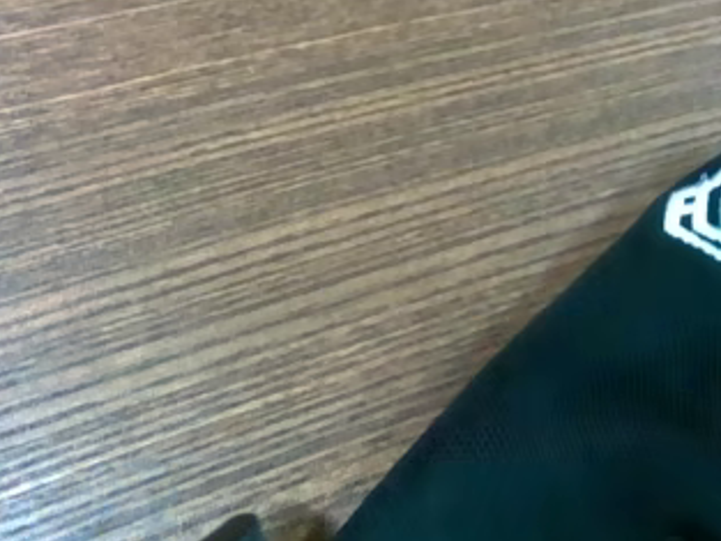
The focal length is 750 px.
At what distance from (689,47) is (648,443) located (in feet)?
0.269

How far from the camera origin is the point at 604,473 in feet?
0.337

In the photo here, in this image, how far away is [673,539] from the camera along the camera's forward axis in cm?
9.4

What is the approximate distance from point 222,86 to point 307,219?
0.030 metres

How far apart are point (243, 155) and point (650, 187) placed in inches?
2.79

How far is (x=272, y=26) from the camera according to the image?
141 mm

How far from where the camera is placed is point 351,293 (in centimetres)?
12.0

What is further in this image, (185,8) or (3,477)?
(185,8)

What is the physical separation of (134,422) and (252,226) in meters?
0.035

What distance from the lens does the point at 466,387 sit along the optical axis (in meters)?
0.112

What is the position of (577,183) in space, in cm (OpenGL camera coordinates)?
(3.8, 1.5, -12.8)

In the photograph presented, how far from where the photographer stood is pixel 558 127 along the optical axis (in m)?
0.133

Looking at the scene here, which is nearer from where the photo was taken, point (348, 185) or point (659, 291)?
point (659, 291)

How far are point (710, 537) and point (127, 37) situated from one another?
126mm

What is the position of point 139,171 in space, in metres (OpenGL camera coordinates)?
(-0.035, 0.016, -0.129)

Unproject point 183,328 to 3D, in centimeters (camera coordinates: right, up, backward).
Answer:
(-2.6, -0.9, -11.8)

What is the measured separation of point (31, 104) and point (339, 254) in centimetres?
5.8

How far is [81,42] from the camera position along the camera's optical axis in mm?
139

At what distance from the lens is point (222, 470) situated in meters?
0.110

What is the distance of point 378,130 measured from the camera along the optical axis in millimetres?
132

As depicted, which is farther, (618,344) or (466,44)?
(466,44)
